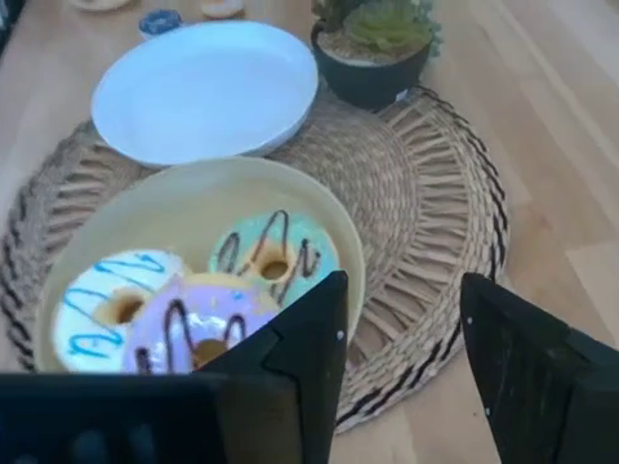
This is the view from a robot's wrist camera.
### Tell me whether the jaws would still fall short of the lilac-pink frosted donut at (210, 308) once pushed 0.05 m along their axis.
Yes.

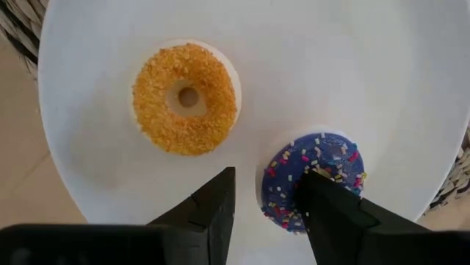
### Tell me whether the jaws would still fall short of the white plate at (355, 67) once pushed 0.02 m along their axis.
Yes.

